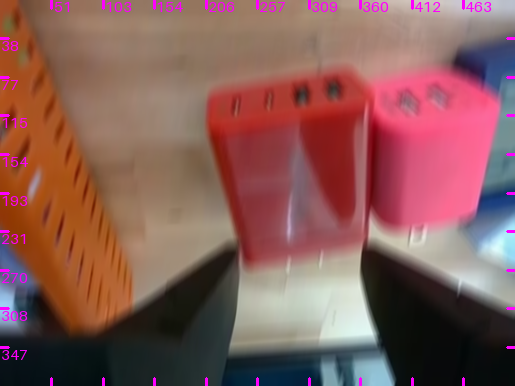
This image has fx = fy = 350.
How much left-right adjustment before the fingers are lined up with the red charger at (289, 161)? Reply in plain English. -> It comes to 0.5 centimetres left.
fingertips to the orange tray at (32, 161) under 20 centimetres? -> Yes.
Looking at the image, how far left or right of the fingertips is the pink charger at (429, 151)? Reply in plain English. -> Maybe 3.2 centimetres right.
